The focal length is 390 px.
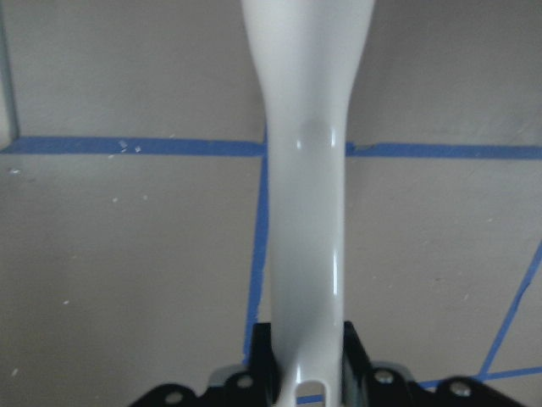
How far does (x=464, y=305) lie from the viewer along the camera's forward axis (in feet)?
1.129

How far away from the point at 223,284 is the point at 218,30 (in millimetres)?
167

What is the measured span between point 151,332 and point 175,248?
7.6 cm

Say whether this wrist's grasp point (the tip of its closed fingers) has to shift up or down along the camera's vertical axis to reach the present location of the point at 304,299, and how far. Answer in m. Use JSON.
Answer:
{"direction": "up", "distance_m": 0.028}

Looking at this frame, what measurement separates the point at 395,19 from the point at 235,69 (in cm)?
9.5

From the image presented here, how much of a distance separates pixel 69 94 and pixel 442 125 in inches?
8.88

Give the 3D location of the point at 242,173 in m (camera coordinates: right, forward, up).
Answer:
(-0.018, 0.246, 0.020)

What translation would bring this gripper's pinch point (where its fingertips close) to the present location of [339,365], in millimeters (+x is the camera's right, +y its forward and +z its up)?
(10, -29, 4)

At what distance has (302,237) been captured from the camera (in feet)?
0.394

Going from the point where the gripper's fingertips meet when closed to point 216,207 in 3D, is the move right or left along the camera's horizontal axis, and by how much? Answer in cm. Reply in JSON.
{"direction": "left", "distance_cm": 4.8}

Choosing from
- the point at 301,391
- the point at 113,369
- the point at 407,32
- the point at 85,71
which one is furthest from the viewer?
the point at 113,369

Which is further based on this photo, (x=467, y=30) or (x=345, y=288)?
(x=345, y=288)

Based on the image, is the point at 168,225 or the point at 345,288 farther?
the point at 345,288

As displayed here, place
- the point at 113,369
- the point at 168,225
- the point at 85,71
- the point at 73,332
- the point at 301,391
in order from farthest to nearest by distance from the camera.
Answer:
the point at 113,369 > the point at 73,332 > the point at 168,225 > the point at 85,71 > the point at 301,391

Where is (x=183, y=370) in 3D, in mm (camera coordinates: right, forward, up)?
(-71, 313, -132)

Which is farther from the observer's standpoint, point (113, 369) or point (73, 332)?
point (113, 369)

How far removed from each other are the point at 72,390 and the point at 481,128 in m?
0.355

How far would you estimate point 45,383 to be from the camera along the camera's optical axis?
0.292 meters

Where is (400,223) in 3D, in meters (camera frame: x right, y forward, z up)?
(0.095, 0.289, -0.014)

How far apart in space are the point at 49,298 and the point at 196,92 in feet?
0.550

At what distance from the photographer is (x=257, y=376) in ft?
0.378

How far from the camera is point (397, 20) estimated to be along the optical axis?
0.731ft

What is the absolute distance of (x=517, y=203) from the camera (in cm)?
30.3

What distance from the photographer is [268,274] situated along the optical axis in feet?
0.940

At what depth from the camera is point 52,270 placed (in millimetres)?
251

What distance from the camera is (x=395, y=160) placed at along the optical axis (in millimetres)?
264

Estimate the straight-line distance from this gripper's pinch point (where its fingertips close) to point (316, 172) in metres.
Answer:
0.080
